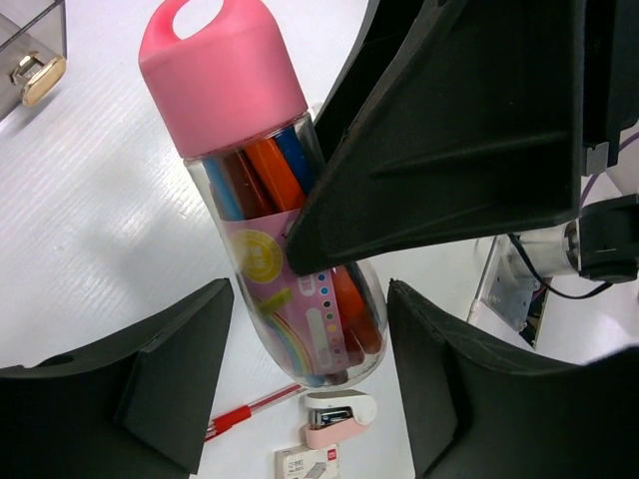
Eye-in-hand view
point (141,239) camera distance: 29.8 cm
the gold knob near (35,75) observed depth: 24.8 cm
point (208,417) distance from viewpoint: 12.3 cm
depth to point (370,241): 11.2 cm
